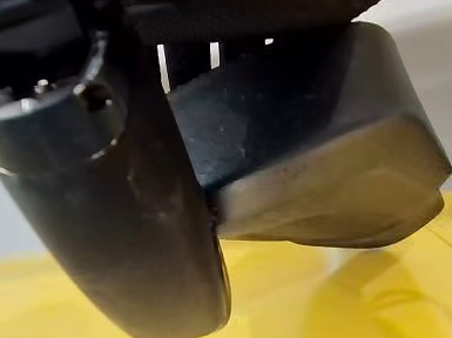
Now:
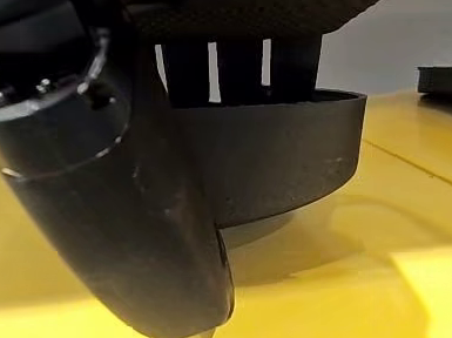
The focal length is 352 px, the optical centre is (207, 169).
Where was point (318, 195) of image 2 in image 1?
moved
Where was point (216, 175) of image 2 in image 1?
moved
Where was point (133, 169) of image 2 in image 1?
on the gripper
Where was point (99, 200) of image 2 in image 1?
on the gripper
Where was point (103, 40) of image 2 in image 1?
on the gripper
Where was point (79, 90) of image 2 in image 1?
on the gripper
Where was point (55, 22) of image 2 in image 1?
on the gripper
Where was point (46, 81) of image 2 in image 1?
on the gripper
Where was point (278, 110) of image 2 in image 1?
moved
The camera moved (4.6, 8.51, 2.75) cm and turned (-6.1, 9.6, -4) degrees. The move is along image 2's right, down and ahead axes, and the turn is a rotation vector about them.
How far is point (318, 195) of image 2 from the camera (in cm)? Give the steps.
Same point in image 1: it moved, so can't triangulate
Estimated depth ≈ 9.2 cm
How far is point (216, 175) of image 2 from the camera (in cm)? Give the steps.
Same point in image 1: it moved, so can't triangulate
Estimated depth ≈ 8.0 cm
